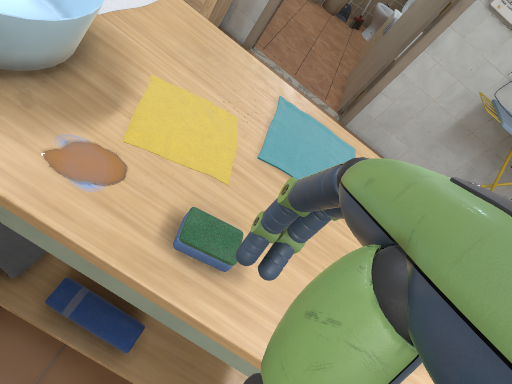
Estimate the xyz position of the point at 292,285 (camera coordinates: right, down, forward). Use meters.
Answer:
(0.062, 0.159, 0.599)

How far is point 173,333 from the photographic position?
1039mm

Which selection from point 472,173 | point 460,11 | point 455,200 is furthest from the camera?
point 472,173

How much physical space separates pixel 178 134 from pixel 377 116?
2518 millimetres

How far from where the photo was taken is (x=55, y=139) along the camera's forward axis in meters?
0.514

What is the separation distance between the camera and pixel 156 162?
0.590 metres

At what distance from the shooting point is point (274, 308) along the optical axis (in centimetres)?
55.4

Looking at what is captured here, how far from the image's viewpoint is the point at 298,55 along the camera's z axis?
10.761 feet

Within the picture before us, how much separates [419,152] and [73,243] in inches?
116.84

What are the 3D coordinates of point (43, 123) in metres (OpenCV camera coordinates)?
(-0.312, -0.101, 0.518)

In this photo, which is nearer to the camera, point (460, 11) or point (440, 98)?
point (460, 11)

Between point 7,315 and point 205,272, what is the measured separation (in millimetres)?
916

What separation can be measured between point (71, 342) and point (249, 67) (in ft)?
2.758

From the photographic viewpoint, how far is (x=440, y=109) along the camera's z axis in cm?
266.2

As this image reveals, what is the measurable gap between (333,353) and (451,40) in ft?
9.287

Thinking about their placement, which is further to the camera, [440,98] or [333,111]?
[333,111]

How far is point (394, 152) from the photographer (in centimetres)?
299.6

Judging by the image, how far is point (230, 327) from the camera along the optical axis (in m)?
0.498

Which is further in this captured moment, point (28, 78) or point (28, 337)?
point (28, 337)

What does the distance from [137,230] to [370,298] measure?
0.472 meters

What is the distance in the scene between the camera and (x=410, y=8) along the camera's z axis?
10.211 feet

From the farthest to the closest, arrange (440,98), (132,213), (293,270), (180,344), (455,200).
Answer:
(440,98), (180,344), (293,270), (132,213), (455,200)

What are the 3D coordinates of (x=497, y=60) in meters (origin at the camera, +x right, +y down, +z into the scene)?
(1.612, -0.878, 2.354)
